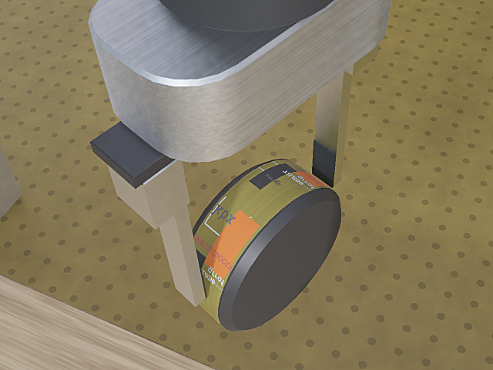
**Let me know the depth of pixel 119,51.**
18.8 cm.

**The can at pixel 263,242 or pixel 289,314, farther from camera?**
I think pixel 289,314.

**Figure out whether pixel 117,147 or pixel 240,183 is nearer the camera.**
I'd say pixel 117,147.

**Work out how far the can at pixel 263,242 is from pixel 297,280.**
Estimated: 6.2 cm.

**Estimate depth: pixel 94,81.**
Roughly 176.2 cm from the viewpoint.

**Tell me how far into the scene pixel 297,280 sits, measured from the camera.**
34.2 cm.

**Give me the depth of pixel 170,172.**
I'd say 21.8 cm.

**In three-dimensional space, how far apart are pixel 117,147 and pixel 170,172?**
Roughly 1.9 cm in a straight line.

